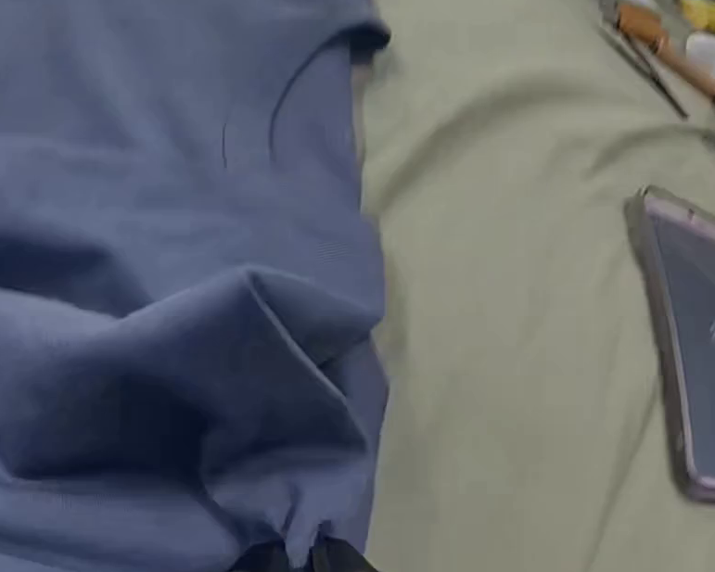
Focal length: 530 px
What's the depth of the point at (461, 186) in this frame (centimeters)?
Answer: 22.9
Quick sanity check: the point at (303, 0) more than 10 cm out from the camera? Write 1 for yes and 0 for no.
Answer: 1
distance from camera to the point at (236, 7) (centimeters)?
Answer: 26.6
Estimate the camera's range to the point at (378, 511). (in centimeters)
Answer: 14.6
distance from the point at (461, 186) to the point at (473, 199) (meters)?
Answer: 0.008
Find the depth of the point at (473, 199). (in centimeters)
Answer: 22.6
